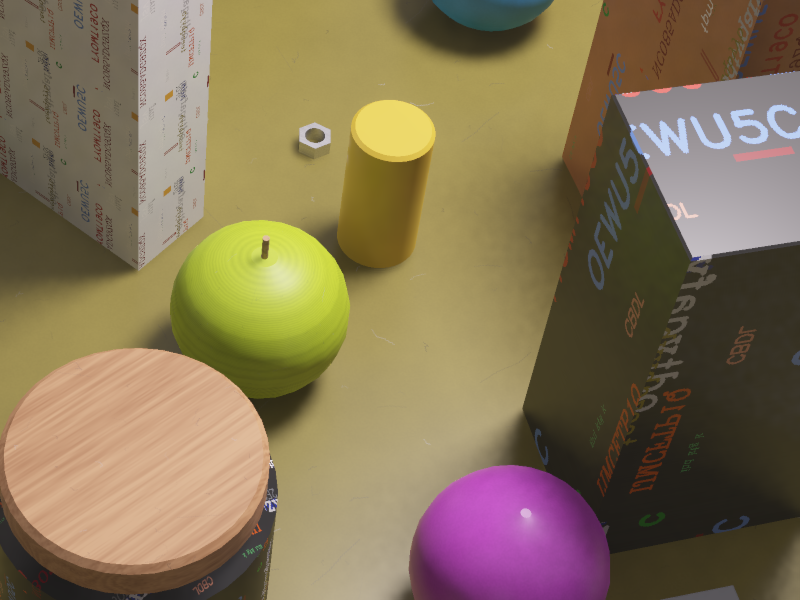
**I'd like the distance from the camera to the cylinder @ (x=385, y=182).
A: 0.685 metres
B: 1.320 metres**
A

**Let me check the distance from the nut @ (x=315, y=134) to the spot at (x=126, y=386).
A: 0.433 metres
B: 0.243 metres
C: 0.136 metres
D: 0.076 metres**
B

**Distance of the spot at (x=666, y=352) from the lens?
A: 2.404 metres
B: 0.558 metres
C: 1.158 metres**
B

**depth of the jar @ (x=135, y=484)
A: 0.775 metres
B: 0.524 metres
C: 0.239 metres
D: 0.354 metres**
B

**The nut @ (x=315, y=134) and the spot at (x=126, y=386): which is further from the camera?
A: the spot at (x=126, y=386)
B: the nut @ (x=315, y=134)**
B

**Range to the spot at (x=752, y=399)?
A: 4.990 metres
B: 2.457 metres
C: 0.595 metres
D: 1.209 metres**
C

